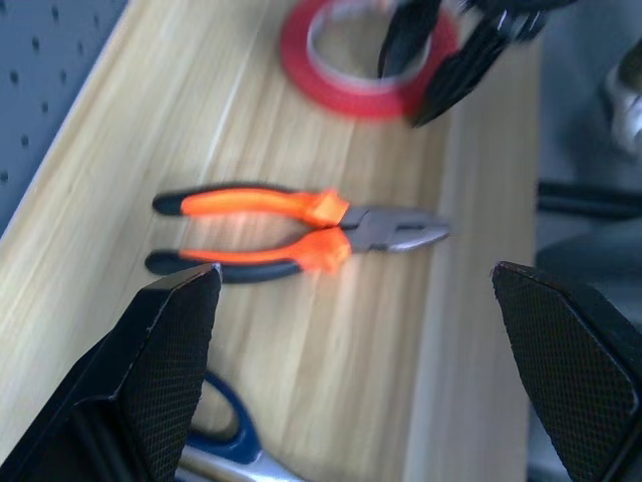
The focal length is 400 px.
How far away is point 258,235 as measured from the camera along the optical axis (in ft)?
0.680

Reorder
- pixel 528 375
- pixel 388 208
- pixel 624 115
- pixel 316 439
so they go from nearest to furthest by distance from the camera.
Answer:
pixel 528 375, pixel 316 439, pixel 388 208, pixel 624 115

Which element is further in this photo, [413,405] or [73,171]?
[73,171]

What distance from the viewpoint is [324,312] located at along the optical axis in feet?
0.621

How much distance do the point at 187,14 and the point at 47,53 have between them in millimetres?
90

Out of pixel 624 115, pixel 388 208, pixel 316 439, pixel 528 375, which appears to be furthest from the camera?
pixel 624 115

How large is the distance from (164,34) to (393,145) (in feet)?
0.559

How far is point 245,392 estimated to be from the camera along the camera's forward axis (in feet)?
0.583

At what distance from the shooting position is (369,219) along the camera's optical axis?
0.650ft

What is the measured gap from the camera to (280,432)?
171mm

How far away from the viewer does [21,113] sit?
221mm

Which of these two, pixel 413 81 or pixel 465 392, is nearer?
pixel 465 392

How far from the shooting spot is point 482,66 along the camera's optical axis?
0.628 feet

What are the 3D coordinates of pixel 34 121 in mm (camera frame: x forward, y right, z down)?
(229, -168, -72)

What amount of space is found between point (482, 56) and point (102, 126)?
21.3 cm

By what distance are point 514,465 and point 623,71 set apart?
109.2 cm

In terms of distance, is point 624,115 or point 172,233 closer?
point 172,233

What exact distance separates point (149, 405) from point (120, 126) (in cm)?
21.4

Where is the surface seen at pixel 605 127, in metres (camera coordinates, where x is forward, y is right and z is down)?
(0.966, 0.705, -0.290)

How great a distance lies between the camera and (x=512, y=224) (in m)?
0.198

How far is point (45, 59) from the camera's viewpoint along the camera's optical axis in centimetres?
22.8

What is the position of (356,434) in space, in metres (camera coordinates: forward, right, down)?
(0.170, 0.015, 0.083)

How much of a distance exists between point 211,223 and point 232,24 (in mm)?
145
